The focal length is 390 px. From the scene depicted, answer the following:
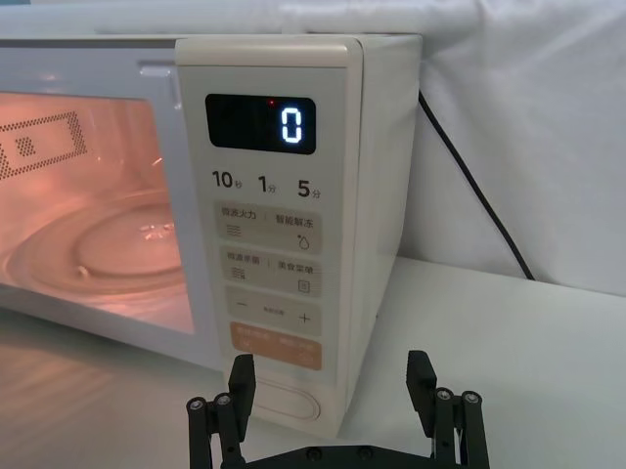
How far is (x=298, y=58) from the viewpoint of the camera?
0.15 m

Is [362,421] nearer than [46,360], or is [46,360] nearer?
[362,421]

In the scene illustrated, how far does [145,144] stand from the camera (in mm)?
557

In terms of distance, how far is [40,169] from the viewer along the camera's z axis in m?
0.47

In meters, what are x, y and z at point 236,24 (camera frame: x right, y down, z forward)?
(-0.089, -0.241, 0.426)

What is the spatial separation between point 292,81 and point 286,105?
10 millimetres

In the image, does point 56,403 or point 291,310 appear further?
point 56,403

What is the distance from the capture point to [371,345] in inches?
13.95

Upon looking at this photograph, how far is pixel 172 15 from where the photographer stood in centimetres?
45.6

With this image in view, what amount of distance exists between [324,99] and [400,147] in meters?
0.19

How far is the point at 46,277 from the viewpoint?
36.1 centimetres

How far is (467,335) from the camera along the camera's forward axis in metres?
0.36

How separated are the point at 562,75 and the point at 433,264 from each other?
23.7 cm

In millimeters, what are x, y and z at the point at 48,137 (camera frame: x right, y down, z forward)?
(-332, -129, 473)

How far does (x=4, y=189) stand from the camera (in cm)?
42.8

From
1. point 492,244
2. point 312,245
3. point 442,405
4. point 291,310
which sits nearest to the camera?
point 442,405

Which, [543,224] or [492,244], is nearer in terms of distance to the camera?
[543,224]

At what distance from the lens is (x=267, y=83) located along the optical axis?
162 millimetres

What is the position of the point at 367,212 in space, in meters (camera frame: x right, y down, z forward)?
(0.029, -0.016, 0.216)

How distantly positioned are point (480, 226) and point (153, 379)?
1.232 ft

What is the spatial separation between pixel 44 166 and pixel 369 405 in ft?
1.54

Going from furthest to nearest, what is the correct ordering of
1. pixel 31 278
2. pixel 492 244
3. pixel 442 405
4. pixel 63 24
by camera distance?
pixel 63 24, pixel 492 244, pixel 31 278, pixel 442 405

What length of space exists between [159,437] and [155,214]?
0.29 metres
